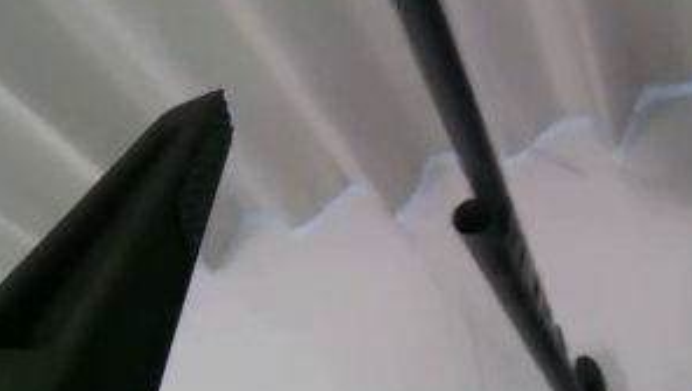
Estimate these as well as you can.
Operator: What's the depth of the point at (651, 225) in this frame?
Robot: roughly 1.191 metres
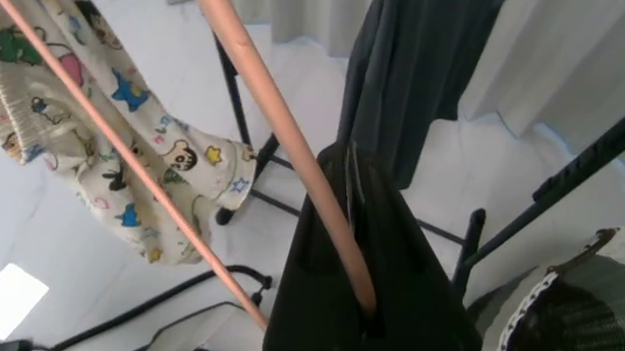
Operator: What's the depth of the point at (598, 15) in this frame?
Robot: roughly 0.944 metres
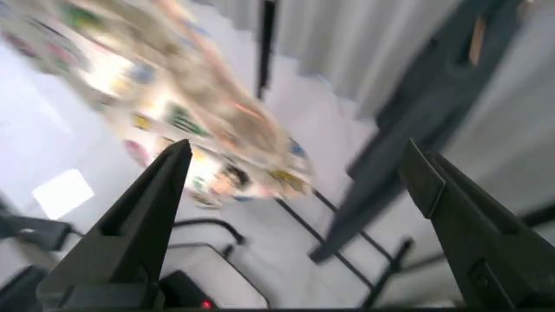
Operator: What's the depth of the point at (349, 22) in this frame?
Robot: roughly 1.279 metres
